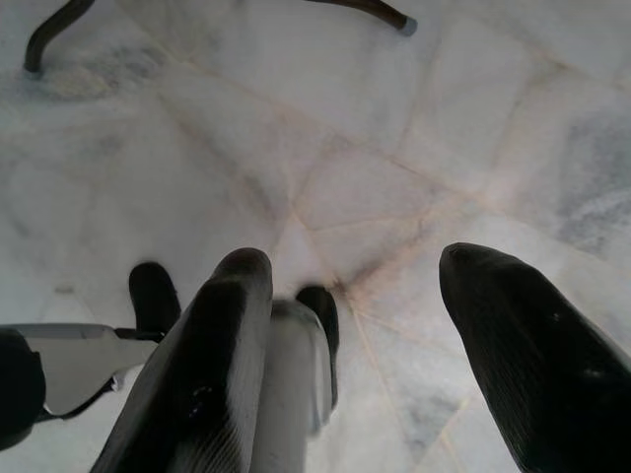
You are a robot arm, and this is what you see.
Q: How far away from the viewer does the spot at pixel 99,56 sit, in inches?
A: 26.5 inches.
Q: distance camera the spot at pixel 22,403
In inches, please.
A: 13.0 inches.
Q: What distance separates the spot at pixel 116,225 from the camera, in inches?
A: 26.1 inches.
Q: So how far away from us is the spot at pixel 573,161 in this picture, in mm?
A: 622 millimeters.
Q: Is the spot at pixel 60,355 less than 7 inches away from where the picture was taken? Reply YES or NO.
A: NO.
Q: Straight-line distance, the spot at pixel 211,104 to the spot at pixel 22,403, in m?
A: 0.486 meters.
